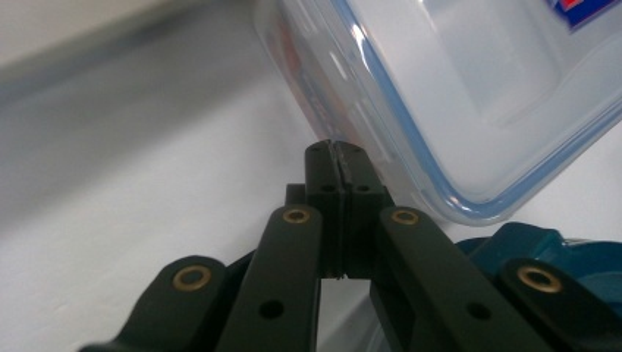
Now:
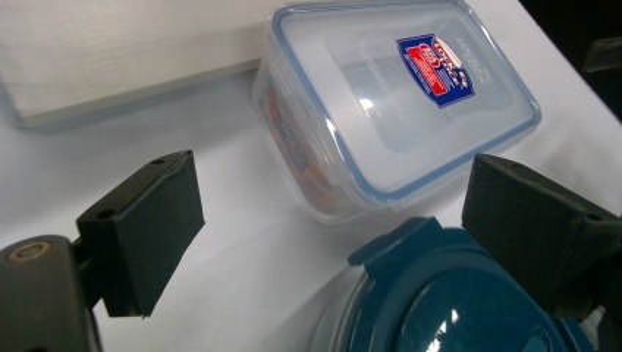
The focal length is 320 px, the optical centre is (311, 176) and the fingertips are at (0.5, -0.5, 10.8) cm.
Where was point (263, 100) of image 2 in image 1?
[272, 34]
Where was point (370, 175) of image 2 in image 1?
[455, 172]
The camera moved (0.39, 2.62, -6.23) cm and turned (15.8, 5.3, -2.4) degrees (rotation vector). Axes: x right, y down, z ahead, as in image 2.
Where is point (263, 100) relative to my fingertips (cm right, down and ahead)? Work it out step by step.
Same point in image 1: (272, 34)
Lens distortion: small
Corrected for the turn = (272, 34) rotated by (-15.8, -5.3, 2.4) degrees = (249, 127)
Shift in y = 127 - 100 = 27 px
Pixels from centre = 127 - 176 = -49 px
Depth = (focal length · move down - pixels from centre · move ahead) / shift = (320 · 2.62 - (-49) · (-6.23)) / 27 = (838.4 - 305.27) / 27 = 533.13 / 27 = 19.7 cm
Right of the camera = (x - centre x) · depth / focal length = (263 - 311) · 19.7 / 320 = -3.0 cm
Down from the camera = (y - centre y) · depth / focal length = (100 - 176) · 19.7 / 320 = -4.7 cm
From the fingertips = (right, down, depth) - fingertips = (-3.0, -4.7, 19.7) - (0.5, -0.5, 10.8) = (-3.5, -4.2, 8.9) cm
Between the fingers? no
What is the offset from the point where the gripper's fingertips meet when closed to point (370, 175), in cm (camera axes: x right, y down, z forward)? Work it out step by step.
Same point in image 1: (455, 172)
Lens distortion: small
Corrected for the turn = (455, 172) rotated by (-15.8, -5.3, 2.4) degrees = (423, 266)
Shift in y = 266 - 175 = 91 px
Pixels from centre = 266 - 176 = 90 px
Depth = (focal length · move down - pixels from centre · move ahead) / shift = (320 · 2.62 - 90 · (-6.23)) / 91 = (838.4 - (-560.7)) / 91 = 1399.1 / 91 = 15.4 cm
Right of the camera = (x - centre x) · depth / focal length = (370 - 311) · 15.4 / 320 = 2.8 cm
Down from the camera = (y - centre y) · depth / focal length = (175 - 176) · 15.4 / 320 = 0.0 cm
From the fingertips = (right, down, depth) - fingertips = (2.8, 0.0, 15.4) - (0.5, -0.5, 10.8) = (2.3, 0.5, 4.6) cm
Between the fingers? no
